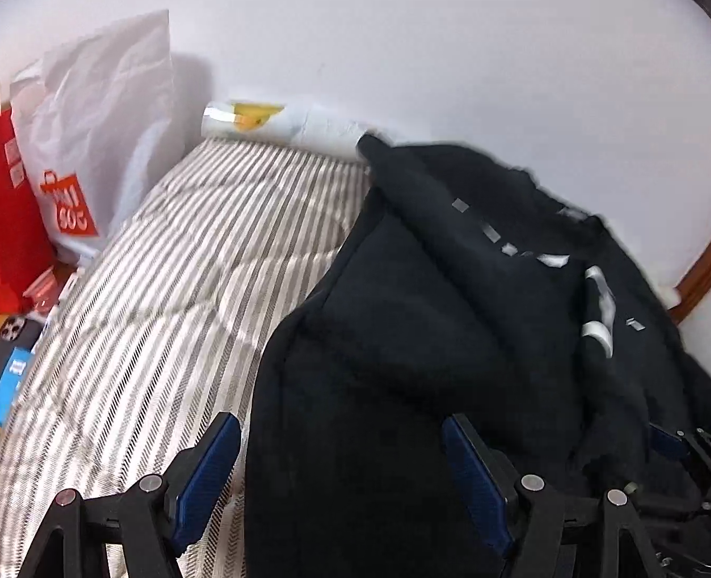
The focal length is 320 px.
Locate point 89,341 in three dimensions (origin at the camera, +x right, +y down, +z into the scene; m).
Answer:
(-0.143, 0.023, 0.128)

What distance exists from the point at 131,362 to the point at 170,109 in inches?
11.12

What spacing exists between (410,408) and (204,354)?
0.340 feet

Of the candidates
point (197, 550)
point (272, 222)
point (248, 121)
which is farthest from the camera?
point (248, 121)

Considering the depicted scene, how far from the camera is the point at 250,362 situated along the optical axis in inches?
5.96

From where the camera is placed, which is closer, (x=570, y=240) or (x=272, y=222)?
(x=272, y=222)

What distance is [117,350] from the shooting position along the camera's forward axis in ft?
0.431

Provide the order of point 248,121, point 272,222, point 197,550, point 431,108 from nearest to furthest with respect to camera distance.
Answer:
point 197,550
point 272,222
point 248,121
point 431,108

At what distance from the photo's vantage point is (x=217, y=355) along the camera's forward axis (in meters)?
0.148

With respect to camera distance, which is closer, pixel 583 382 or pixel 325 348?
pixel 325 348

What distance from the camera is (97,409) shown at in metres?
0.108

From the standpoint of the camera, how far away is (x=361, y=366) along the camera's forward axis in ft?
0.445

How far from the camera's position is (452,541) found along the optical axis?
0.096 meters

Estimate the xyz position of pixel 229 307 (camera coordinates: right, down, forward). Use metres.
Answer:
(-0.070, 0.009, 0.170)

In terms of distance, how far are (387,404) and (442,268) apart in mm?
97

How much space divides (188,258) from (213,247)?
0.019 m

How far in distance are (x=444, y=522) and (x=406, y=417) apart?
0.050 metres

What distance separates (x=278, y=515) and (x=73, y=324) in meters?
0.154

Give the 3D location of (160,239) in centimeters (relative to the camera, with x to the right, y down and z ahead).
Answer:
(-13.1, -3.8, 18.9)

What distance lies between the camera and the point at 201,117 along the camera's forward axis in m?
0.306

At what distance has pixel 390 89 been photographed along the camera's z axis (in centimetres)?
31.3

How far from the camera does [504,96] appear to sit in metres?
0.304

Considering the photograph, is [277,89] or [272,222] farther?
[277,89]
